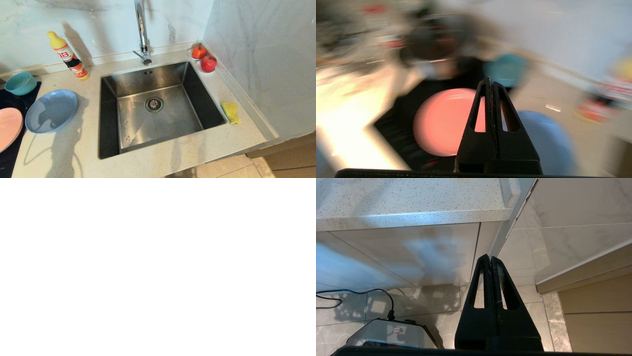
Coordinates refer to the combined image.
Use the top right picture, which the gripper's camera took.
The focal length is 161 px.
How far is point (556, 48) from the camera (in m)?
0.491
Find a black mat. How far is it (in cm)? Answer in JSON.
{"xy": [395, 126], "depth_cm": 49.4}
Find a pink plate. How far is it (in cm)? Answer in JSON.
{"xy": [444, 122], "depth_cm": 47.0}
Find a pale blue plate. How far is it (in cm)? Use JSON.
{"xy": [545, 141], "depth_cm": 40.7}
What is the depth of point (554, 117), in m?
0.443
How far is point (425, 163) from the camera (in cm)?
41.8
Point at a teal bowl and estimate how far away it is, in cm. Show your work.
Location: (504, 69)
Endpoints: (493, 60), (522, 78)
Size in pixels = sqrt((522 - 493)**2 + (78 - 60)**2) = 34 px
Physical size ~ 12.5 cm
Distance from the camera = focal length * physical size / size in pixels = 161 * 12.5 / 34 = 59.2 cm
